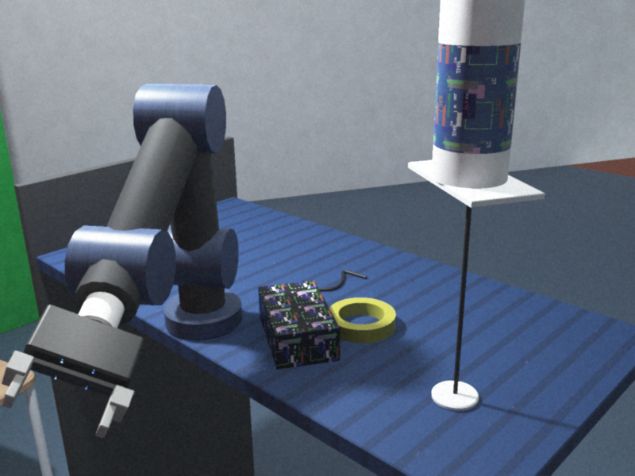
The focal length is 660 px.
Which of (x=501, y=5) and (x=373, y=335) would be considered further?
(x=373, y=335)

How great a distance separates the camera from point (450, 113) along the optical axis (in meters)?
0.727

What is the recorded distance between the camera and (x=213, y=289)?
3.481ft

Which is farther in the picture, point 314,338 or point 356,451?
point 314,338

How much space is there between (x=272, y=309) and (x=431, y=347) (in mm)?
253

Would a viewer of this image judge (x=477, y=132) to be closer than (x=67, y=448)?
Yes

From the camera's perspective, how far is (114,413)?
70.7 centimetres

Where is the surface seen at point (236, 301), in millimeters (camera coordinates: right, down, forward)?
(-136, 107, 1105)

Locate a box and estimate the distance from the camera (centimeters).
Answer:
(298, 324), 98.2 centimeters

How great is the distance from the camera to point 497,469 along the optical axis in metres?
0.775

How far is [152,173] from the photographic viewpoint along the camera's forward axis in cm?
87.7

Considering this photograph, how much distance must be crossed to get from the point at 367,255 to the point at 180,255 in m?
0.465

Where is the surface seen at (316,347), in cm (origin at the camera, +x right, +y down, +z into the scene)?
(-0.2, 16.1, 97.7)

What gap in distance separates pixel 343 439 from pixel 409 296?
409 millimetres

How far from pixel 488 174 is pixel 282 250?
0.719 m

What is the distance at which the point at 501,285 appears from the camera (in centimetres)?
122.6

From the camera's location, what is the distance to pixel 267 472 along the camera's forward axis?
210.9 centimetres

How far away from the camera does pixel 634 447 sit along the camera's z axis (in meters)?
2.193
